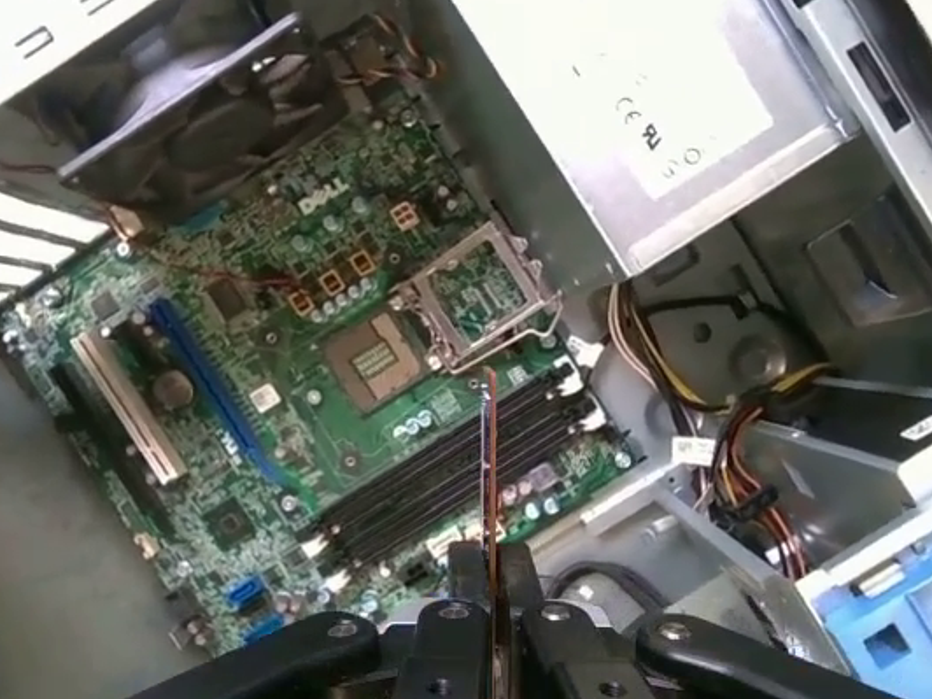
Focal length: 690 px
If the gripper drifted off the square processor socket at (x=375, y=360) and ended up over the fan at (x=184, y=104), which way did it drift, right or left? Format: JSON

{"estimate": "left"}

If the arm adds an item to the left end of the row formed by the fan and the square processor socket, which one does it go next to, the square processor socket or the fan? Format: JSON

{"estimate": "the fan"}

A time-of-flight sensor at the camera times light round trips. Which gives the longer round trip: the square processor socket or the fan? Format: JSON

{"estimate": "the square processor socket"}

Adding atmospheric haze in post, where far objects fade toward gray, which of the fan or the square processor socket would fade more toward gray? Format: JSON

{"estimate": "the square processor socket"}

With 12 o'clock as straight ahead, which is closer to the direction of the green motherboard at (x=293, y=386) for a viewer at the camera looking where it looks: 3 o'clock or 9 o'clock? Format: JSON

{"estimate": "9 o'clock"}

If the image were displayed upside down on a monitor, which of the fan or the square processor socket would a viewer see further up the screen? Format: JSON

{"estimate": "the square processor socket"}

